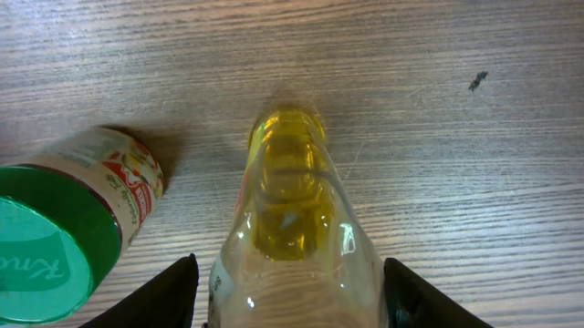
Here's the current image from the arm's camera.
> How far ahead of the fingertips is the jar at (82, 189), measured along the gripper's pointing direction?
3.6 cm
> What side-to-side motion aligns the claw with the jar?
8.8 cm left
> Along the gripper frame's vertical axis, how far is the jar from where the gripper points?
0.9 cm up
